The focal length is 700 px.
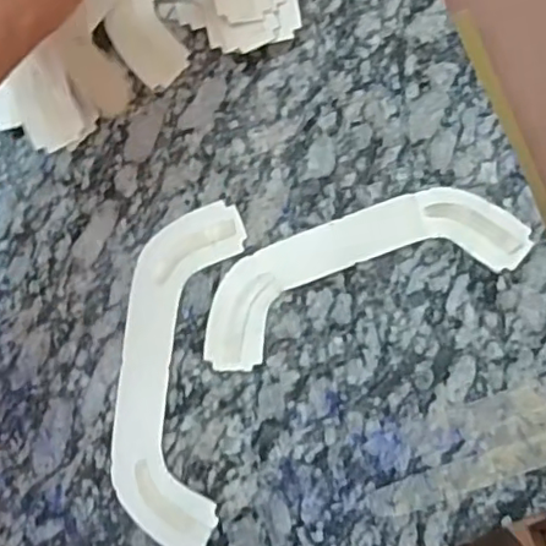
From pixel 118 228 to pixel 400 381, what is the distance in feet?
0.522

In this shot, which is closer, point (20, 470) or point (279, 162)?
point (20, 470)

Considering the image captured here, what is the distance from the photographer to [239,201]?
35.8cm

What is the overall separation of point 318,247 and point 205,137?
82 mm

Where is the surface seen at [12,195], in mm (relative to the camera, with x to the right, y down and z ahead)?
(-134, -40, 350)

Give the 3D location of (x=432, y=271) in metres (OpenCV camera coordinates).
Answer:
(0.078, -0.001, 0.358)

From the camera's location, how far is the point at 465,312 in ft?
1.165

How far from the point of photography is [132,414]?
0.334m

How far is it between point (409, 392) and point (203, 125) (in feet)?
0.554

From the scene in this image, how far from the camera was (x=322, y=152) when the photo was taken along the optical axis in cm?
36.5

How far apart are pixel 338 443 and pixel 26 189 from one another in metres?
0.201

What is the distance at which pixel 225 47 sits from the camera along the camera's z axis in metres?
0.361

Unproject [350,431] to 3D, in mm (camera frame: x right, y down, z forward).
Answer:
(37, 76, 341)

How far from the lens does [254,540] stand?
0.330 meters

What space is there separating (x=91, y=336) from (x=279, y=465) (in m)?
0.111

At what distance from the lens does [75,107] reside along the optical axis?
350 millimetres

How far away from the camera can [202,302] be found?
347 millimetres

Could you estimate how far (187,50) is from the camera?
369mm

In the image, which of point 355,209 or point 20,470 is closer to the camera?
point 20,470

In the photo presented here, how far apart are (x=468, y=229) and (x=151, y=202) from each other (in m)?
0.159
